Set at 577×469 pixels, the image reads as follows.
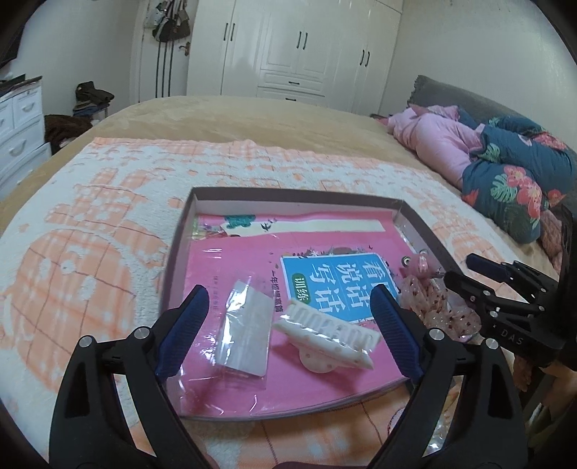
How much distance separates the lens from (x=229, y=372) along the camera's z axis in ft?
0.43

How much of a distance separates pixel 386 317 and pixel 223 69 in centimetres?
261.3

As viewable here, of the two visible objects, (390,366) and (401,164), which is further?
(401,164)

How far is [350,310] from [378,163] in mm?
489

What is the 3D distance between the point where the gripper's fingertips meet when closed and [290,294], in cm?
6.8

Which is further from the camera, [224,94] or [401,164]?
[224,94]

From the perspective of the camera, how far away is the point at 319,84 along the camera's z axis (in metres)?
2.18

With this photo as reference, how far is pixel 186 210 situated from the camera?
0.21m

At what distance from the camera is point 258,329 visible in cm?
15.3

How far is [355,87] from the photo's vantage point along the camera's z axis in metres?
2.24

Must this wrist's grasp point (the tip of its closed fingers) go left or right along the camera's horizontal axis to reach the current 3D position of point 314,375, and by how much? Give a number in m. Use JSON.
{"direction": "right", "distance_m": 0.020}

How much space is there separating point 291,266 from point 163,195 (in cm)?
20.4

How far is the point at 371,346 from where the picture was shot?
0.421ft

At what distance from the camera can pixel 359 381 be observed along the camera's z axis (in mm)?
139

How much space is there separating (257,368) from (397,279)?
0.600ft

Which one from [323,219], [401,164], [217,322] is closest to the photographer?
[217,322]

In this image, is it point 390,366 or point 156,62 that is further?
point 156,62

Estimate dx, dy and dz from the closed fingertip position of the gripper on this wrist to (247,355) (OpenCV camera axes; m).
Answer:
(-0.028, 0.051, 0.003)

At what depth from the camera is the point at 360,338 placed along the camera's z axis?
0.436 ft

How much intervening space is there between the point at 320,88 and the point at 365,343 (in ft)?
8.93

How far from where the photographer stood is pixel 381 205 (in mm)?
309

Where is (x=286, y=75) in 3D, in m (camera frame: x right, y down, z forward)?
(-0.015, -1.725, 2.050)

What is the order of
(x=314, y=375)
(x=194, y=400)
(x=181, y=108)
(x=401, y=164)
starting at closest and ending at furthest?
(x=194, y=400), (x=314, y=375), (x=401, y=164), (x=181, y=108)

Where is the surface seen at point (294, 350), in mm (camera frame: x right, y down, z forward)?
(5, 94, 155)

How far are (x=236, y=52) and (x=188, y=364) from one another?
2620mm

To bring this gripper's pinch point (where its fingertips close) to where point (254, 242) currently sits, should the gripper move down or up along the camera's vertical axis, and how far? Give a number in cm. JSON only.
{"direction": "up", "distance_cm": 2.1}

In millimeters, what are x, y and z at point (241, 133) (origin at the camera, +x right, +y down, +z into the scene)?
(-126, -258, 549)
